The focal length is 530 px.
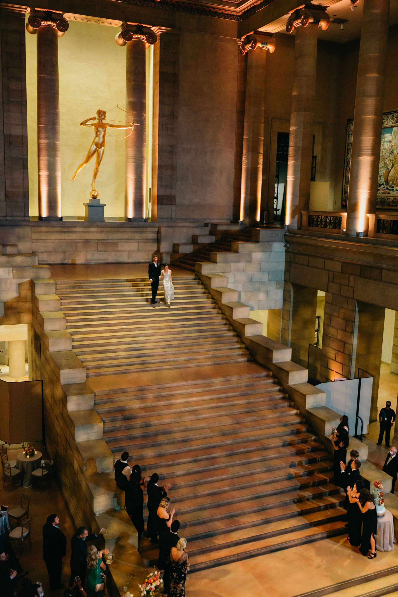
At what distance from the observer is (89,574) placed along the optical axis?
7.79 meters

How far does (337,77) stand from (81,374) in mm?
19551

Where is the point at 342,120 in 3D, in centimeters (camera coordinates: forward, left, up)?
(2439, -662, 820)

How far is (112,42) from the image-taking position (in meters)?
23.8

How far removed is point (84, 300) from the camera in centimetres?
1527

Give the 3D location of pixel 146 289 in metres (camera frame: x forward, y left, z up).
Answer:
(16.59, 1.65, 0.29)

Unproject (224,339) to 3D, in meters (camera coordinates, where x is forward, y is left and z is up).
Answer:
(14.88, -0.71, -1.14)

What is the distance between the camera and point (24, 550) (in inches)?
382

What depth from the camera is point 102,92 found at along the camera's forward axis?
23.9 metres

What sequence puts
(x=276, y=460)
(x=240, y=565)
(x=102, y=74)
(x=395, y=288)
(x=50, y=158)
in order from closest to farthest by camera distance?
(x=240, y=565) < (x=276, y=460) < (x=395, y=288) < (x=50, y=158) < (x=102, y=74)

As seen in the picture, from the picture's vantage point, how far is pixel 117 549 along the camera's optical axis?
8.59 m

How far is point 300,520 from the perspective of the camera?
393 inches

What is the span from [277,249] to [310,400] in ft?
26.1

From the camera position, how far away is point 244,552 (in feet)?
29.9

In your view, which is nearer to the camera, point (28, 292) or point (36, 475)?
point (36, 475)

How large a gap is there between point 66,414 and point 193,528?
3551 millimetres

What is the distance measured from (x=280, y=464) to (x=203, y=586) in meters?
3.21

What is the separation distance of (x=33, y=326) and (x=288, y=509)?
929 centimetres

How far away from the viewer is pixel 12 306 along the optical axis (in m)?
16.0

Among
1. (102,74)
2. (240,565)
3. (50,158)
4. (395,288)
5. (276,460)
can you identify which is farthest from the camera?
(102,74)

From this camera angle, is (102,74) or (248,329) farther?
(102,74)

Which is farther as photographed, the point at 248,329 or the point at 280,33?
the point at 280,33

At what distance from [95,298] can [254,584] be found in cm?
925
